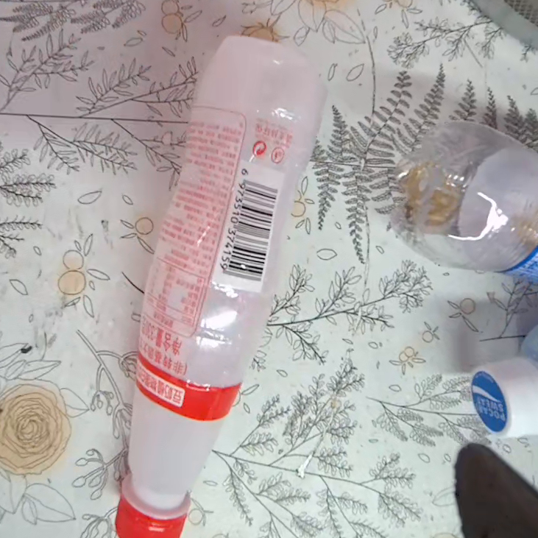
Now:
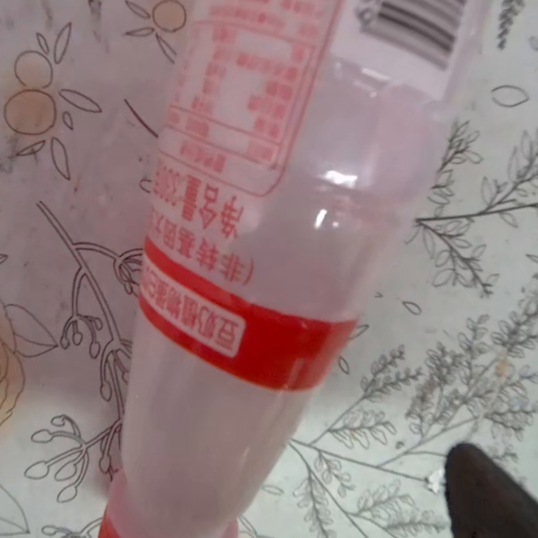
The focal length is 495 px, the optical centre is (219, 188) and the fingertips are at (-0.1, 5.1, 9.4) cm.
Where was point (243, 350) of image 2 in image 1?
[185, 403]
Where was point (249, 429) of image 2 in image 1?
[191, 442]
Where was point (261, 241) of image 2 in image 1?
[190, 355]
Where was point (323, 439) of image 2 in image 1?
[237, 451]
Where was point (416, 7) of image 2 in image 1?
[244, 261]
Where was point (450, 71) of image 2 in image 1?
[263, 280]
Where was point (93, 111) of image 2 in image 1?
[105, 279]
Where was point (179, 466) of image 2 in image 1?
[158, 466]
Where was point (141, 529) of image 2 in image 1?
[140, 500]
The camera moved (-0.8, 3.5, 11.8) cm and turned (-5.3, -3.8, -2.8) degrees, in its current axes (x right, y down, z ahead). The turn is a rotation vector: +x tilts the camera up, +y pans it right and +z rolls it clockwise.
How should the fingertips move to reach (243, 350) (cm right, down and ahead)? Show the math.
Same point in image 1: (185, 403)
Lens distortion: small
Corrected for the turn = (185, 403) rotated by (5.3, 3.8, 2.8) degrees = (210, 349)
Parallax in x = 210 − 243 = -33 px
Pixels from centre = 210 − 219 = -9 px
Depth = (focal length × move right − pixels from centre × move ahead) ÷ parallax = (495 × (-0.8) − (-9) × 11.8) ÷ (-33) = (-396 − (-106.2)) ÷ (-33) = -289.8 ÷ (-33) = 8.8 cm
Right of the camera ≈ 0.4 cm
Down from the camera ≈ 2.7 cm
From the fingertips = (right, down, depth) − fingertips = (0.4, 2.7, 8.8) − (-0.1, 5.1, 9.4) = (0.5, -2.4, -0.6) cm
Is that point where the fingertips would close? no
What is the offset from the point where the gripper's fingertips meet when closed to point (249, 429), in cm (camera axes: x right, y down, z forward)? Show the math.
Same point in image 1: (191, 442)
Lens distortion: small, but non-square pixels can throw off triangulation
Depth by eye ≈ 9.3 cm
Right of the camera ≈ 0.6 cm
Down from the camera ≈ 4.2 cm
From the fingertips = (right, down, depth) − fingertips = (0.6, 4.2, 9.3) − (-0.1, 5.1, 9.4) = (0.7, -0.9, -0.1) cm
Is that point where the fingertips would close? yes
